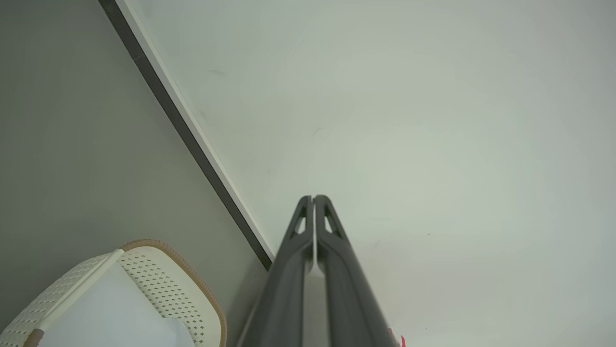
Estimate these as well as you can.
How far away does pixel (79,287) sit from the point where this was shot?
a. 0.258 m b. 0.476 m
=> a
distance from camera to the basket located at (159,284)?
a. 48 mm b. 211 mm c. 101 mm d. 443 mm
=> d
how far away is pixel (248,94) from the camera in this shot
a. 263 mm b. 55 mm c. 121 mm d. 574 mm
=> d
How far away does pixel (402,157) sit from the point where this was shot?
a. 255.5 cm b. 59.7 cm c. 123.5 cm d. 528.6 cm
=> b
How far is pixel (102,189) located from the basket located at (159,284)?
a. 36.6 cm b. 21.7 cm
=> b
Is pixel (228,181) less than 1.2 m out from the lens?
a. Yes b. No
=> a
